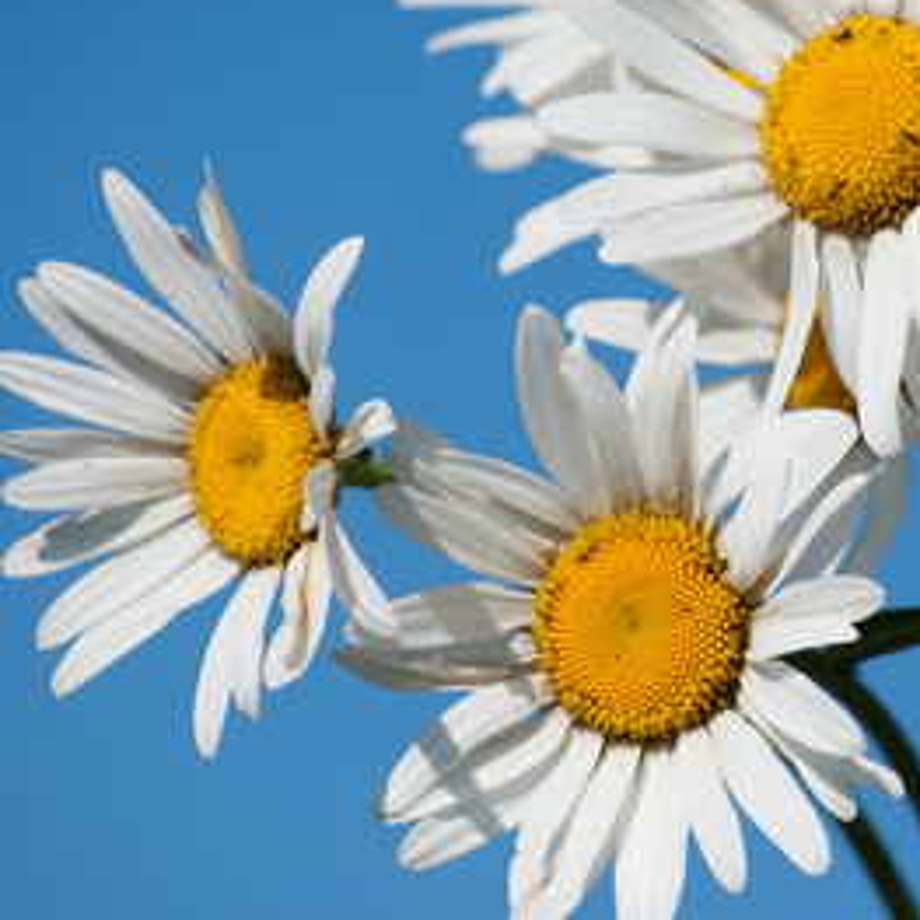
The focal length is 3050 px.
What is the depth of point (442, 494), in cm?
26.6
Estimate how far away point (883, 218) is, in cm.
26.9
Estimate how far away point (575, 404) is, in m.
0.267
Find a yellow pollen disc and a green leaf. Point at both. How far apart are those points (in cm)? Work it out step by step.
Yellow pollen disc: at (641, 627), depth ≈ 27.2 cm
Green leaf: at (893, 638), depth ≈ 27.3 cm
Difference in the image plane ≈ 2.3 cm
Depth difference = 27.3 - 27.2 = 0.1 cm
Distance = sqrt(difference in the image plane^2 + depth difference^2) = sqrt(2.3^2 + 0.1^2) = 2.3 cm
